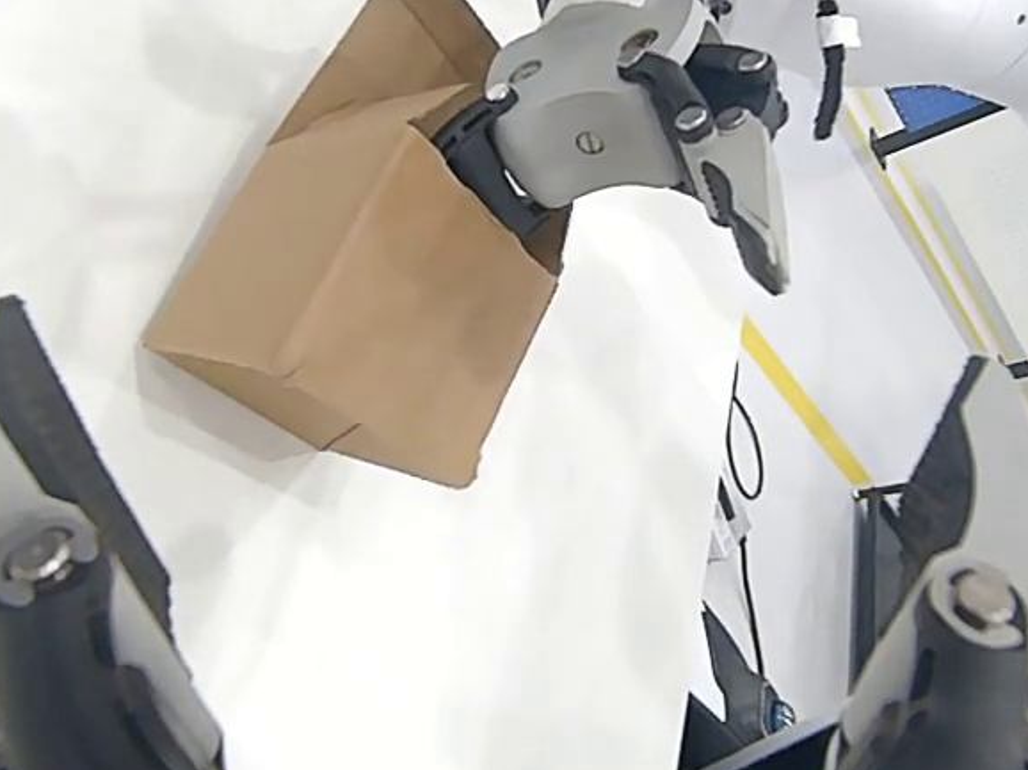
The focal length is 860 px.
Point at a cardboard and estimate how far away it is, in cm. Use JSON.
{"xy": [353, 299], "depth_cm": 24.4}
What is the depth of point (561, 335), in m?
0.469
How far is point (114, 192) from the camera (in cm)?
28.1
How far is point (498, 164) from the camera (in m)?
0.275
